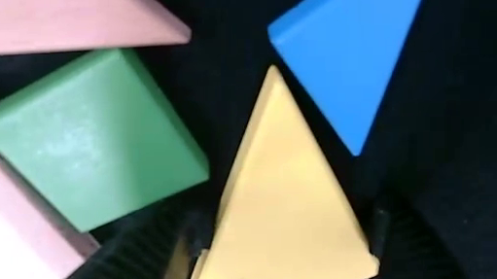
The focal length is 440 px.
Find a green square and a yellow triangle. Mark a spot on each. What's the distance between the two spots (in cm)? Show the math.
Green square: pixel (89, 138), depth: about 8.8 cm
Yellow triangle: pixel (276, 206), depth: about 10.5 cm
Offset across the image: about 4.2 cm
Depth offset = 10.5 - 8.8 = 1.7 cm
Straight-line distance = sqrt(offset across the image^2 + depth offset^2) = sqrt(4.2^2 + 1.7^2) = 4.5 cm
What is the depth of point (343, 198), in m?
0.106
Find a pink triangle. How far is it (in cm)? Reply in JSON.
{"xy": [47, 7], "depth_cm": 7.3}
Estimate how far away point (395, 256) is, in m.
0.096
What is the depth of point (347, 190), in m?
0.109
